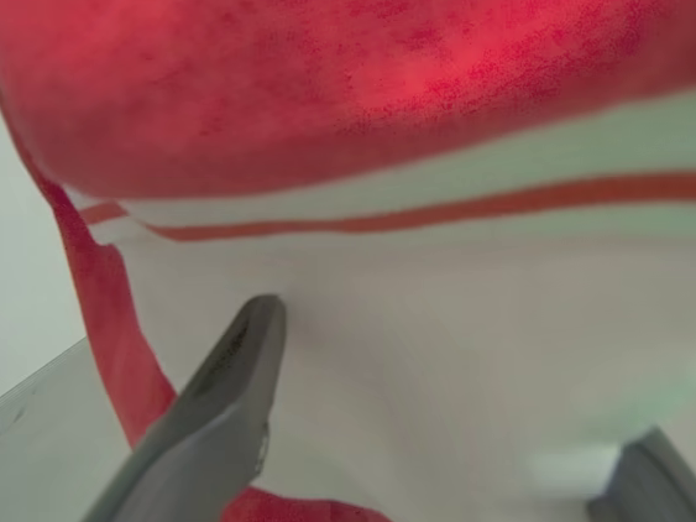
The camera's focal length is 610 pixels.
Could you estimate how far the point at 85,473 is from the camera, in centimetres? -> About 73.1 centimetres from the camera.
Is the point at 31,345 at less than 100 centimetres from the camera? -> Yes
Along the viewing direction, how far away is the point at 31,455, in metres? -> 0.763 metres, roughly.
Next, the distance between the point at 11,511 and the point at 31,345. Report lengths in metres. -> Straight line: 0.189 metres.
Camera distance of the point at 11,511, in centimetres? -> Close to 69.8 centimetres.
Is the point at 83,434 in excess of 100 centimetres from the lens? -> No
